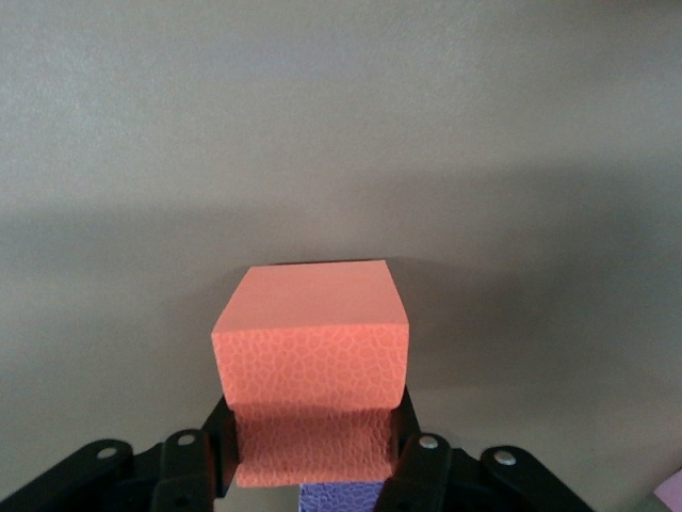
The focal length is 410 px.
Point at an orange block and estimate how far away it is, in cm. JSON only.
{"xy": [309, 336], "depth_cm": 11.9}
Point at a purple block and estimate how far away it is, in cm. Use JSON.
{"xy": [344, 496], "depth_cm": 21.0}
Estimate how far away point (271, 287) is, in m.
0.147
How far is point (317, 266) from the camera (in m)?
0.168
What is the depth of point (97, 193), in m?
0.175
